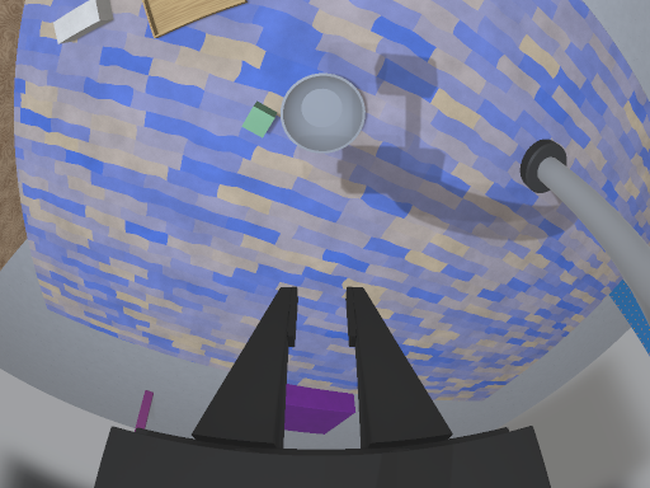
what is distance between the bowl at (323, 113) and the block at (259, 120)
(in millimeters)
79 mm.
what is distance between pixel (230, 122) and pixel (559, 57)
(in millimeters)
477 mm.
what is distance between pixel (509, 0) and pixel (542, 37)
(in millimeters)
73 mm.
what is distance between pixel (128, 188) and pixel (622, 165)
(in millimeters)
894 mm.
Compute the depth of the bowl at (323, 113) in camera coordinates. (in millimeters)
366 mm.
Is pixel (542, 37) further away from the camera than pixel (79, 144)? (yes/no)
No.
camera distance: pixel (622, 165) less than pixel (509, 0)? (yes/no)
No.
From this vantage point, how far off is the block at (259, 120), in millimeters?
342 mm.
